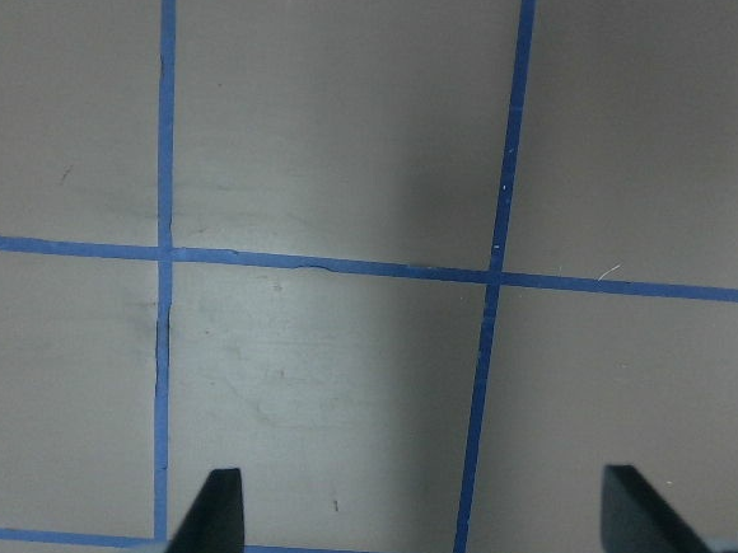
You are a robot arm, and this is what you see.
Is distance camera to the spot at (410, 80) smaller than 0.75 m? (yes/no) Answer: Yes.
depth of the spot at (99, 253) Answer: In this image, the depth of the spot at (99, 253) is roughly 0.427 m.
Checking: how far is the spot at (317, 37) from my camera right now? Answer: The image puts the spot at (317, 37) at a depth of 0.398 m.
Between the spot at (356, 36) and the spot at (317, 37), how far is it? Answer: The Euclidean distance from the spot at (317, 37) to the spot at (356, 36) measures 0.027 m.
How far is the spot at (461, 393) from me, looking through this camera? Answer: Along the camera's viewing axis, the spot at (461, 393) is 0.455 m out.
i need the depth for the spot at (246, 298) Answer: From the viewpoint of this photo, the spot at (246, 298) is 0.436 m away.
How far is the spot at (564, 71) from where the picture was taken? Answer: The z-distance from the camera to the spot at (564, 71) is 0.405 m.
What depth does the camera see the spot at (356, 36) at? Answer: The range from the camera to the spot at (356, 36) is 0.398 m.
